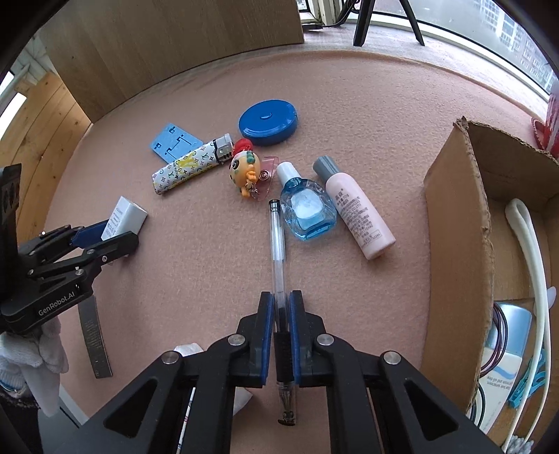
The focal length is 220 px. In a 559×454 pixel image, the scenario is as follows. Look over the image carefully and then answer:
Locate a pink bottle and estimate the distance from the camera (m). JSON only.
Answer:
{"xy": [356, 209], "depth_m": 0.113}

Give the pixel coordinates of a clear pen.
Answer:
(278, 244)

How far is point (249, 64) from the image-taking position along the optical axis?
0.693 feet

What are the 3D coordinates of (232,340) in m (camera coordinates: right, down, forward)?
(-0.019, 0.039, 0.078)

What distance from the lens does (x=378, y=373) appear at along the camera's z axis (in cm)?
6.3

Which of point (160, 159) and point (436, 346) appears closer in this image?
point (436, 346)

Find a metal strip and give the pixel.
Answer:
(94, 335)

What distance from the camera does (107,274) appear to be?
169 millimetres

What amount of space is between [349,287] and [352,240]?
2.9 cm

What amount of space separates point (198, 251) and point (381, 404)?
0.144 metres

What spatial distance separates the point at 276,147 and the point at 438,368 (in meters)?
0.183

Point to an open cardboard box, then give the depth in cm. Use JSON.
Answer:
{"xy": [454, 217], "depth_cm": 8.0}

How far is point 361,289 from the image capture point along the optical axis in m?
0.119

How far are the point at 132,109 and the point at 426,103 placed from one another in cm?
44.9

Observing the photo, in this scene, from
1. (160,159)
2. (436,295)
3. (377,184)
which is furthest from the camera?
(160,159)

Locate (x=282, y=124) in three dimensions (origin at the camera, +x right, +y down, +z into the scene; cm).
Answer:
(0.2, -9.2, 15.0)

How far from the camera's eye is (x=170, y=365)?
61mm

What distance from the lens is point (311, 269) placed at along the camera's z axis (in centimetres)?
12.9

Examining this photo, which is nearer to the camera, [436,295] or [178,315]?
[436,295]

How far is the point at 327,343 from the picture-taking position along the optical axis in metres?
0.076

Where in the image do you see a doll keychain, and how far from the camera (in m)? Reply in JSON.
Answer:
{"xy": [244, 169], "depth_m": 0.131}

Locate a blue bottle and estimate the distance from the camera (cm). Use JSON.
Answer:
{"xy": [307, 209], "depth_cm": 12.6}

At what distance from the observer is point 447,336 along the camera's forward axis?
0.072 m
